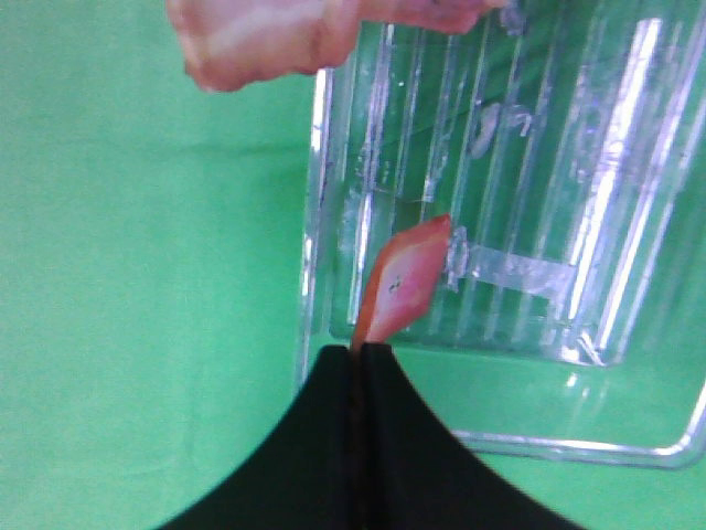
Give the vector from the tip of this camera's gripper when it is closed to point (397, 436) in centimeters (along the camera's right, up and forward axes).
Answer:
(0.7, 0.3, -4.0)

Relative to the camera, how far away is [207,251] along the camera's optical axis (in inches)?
8.26

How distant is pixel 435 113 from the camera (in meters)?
0.187

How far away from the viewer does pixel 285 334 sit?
222 mm

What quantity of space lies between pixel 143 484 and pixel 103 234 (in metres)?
0.122

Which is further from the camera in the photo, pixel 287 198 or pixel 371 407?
pixel 287 198

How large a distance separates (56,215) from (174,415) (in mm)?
97

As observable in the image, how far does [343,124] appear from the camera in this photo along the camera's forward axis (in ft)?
0.622

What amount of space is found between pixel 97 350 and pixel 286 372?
0.257 feet

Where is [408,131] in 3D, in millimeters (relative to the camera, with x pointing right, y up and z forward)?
(20, 38, 190)

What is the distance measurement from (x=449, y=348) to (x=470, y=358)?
1.0cm

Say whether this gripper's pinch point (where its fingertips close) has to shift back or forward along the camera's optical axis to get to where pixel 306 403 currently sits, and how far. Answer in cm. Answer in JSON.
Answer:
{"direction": "back", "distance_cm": 3.0}

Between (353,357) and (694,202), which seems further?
(694,202)

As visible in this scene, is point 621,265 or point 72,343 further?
point 72,343

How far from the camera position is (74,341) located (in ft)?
0.742

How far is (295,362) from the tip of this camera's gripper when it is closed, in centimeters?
11.0

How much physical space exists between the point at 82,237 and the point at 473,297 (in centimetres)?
15.2

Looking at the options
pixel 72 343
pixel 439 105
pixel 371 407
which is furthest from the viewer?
pixel 72 343

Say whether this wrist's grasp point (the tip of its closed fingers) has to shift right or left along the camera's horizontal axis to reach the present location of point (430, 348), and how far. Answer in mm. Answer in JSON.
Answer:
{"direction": "right", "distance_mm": 32}

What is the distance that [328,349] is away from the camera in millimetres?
113

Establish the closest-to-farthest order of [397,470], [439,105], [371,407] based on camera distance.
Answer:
[397,470] → [371,407] → [439,105]

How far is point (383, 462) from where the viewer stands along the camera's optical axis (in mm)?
75

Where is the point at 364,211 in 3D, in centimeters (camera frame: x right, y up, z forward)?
(0.5, 1.1, 20.1)

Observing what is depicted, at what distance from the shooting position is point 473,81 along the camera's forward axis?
183mm

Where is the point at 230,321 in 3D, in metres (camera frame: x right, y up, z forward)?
(-0.049, -0.033, 0.221)

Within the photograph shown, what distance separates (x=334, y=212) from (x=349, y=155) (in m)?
0.022

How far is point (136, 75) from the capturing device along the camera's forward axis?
0.186m
